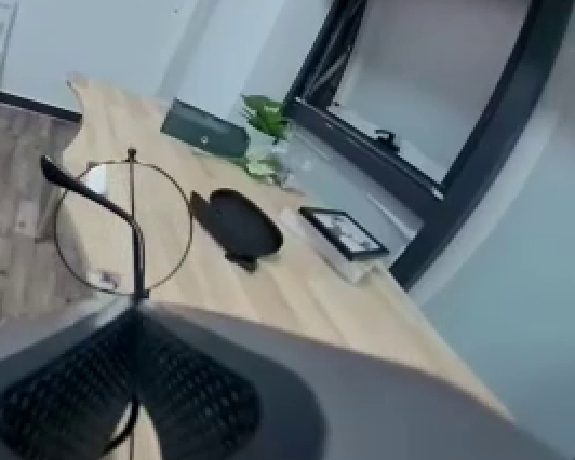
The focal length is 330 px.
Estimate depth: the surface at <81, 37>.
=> The depth is 155.8 centimeters.
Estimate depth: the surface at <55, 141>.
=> The depth is 166.0 centimeters.
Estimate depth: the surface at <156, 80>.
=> The depth is 179.3 centimeters.
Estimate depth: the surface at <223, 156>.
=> The depth is 89.1 centimeters.
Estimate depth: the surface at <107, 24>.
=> The depth is 159.5 centimeters.
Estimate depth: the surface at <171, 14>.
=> The depth is 175.8 centimeters.
